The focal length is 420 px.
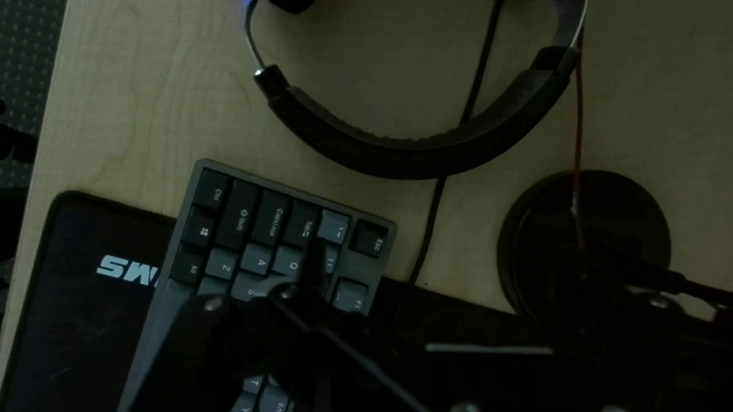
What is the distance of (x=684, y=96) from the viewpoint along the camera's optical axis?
30.6 cm

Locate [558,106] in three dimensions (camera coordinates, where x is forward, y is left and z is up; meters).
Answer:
(0.297, -0.135, 0.072)

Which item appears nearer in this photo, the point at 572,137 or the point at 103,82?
the point at 103,82

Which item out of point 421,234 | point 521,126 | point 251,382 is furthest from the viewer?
point 421,234

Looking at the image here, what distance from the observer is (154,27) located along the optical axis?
0.261 m

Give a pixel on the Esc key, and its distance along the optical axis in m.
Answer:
(368, 237), 0.261 m

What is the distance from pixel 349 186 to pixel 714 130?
275 millimetres

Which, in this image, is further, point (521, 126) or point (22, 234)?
point (22, 234)

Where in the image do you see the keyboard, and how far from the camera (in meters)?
[274,213], 0.252 meters

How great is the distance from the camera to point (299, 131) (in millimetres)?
236

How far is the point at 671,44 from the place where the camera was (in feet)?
0.986

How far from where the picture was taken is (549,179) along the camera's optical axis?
29.5 centimetres

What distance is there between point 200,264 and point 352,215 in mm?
96

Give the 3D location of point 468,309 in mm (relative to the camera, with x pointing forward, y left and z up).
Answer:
(306, -74, -74)

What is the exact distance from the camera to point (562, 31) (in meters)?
0.238

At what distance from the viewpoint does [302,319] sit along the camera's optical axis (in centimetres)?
10.3

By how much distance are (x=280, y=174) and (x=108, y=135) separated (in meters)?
0.109

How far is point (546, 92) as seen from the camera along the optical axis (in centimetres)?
22.0

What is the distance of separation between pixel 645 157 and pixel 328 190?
0.232 meters
